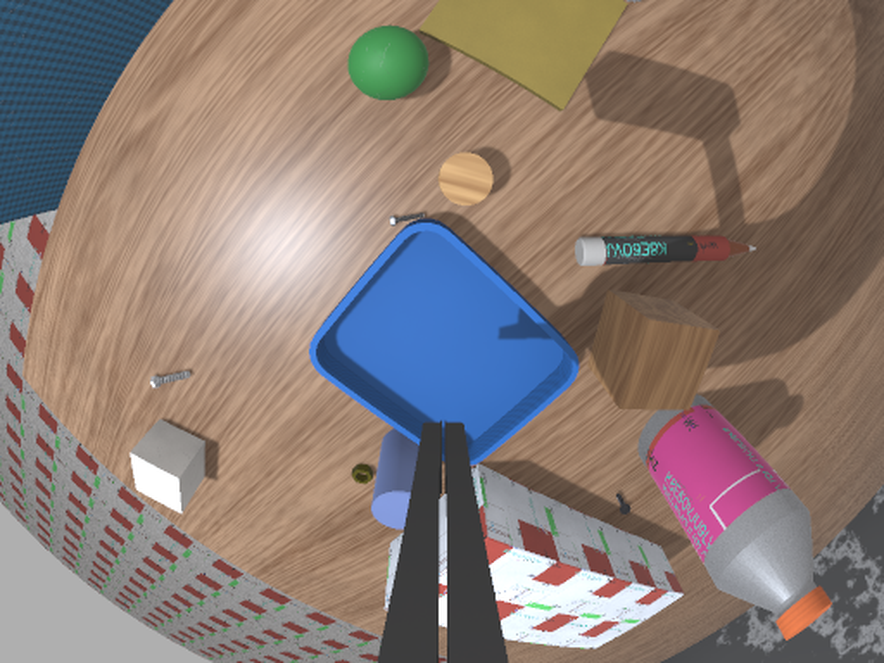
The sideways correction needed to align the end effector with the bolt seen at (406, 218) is 2 cm left.
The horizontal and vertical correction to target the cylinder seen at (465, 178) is 1 cm right and 9 cm up.
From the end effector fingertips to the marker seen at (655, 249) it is 14 cm.
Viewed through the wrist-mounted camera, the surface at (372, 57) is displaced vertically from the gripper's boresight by 14 cm up.
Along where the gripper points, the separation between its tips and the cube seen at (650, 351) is 3 cm.
